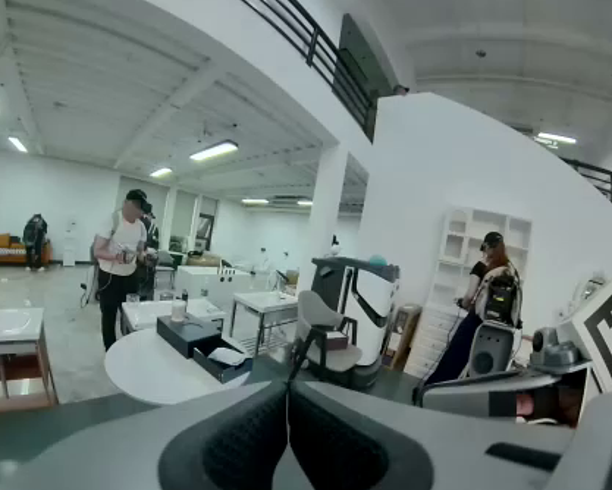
> Which object has the greater depth, the spot at [104, 129] or the spot at [342, 264]?
spot at [104, 129]
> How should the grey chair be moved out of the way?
Grip its backrest and slide it gently.
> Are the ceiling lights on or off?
The ceiling lights are on.
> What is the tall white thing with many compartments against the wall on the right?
It is a white shelving unit.
> Length of the straight line joining the box at [197, 338] and the spot at [342, 264] (m)? Leave out the unit.
1.49
> Tell which is farther away: the spot at [458, 132] or the box at [197, 338].
spot at [458, 132]
